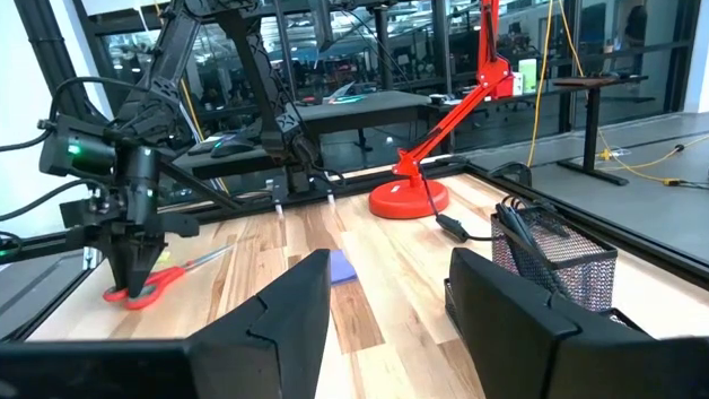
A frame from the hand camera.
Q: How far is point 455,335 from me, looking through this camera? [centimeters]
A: 35.0 cm
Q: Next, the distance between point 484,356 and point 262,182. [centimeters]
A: 101.8 cm
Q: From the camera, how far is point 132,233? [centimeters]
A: 45.3 cm
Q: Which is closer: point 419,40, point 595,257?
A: point 595,257
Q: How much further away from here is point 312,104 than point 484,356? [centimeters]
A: 122.4 cm
